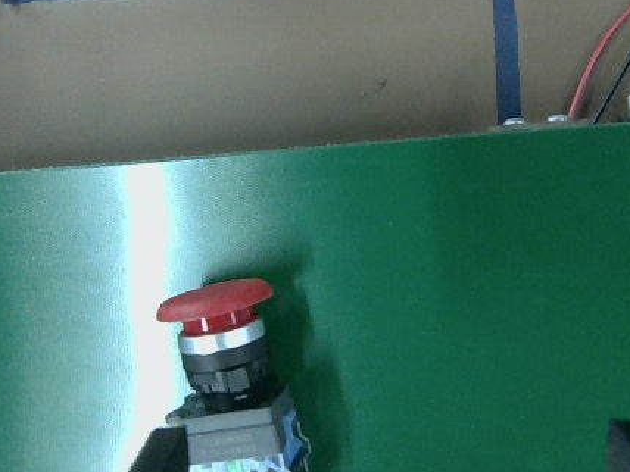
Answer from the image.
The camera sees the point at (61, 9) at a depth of 33.2 centimetres.
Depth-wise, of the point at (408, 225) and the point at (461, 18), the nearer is the point at (408, 225).
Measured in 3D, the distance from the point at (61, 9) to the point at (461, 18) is 19.2 centimetres.
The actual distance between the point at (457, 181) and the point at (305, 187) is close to 5.4 centimetres.
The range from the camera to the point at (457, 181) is 23.4 centimetres.
